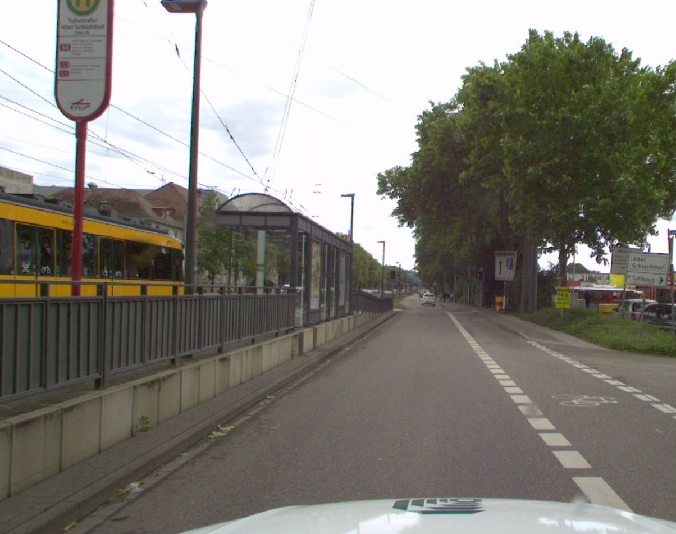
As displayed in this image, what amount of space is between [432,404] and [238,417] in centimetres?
248

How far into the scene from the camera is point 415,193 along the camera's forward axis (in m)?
37.2

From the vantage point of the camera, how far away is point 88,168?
5.69m

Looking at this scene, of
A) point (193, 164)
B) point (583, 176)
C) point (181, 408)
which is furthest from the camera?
point (583, 176)

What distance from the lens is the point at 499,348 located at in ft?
47.0

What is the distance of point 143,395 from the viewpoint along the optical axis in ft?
19.2

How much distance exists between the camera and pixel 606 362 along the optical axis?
11.3m

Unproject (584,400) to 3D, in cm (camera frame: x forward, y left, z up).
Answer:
(705, -345, -183)

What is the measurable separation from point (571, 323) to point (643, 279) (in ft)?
20.3

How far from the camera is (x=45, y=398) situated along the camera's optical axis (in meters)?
4.82

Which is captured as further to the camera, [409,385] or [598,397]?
[409,385]

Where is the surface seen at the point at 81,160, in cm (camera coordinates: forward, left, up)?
(557, 229, 95)

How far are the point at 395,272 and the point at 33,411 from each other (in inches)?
1587

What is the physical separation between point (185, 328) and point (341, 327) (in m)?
10.5

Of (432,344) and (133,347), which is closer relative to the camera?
(133,347)

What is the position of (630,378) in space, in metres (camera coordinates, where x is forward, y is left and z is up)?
(8.93, -5.24, -1.96)

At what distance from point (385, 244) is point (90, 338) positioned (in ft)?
102

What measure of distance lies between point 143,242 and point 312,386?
49.3 feet

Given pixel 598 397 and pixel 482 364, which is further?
pixel 482 364

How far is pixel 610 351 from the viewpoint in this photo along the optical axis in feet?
46.5

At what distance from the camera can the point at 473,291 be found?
5962cm

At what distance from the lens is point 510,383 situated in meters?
8.62

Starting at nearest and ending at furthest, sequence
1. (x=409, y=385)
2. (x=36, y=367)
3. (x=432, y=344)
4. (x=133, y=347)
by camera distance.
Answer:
(x=36, y=367)
(x=133, y=347)
(x=409, y=385)
(x=432, y=344)
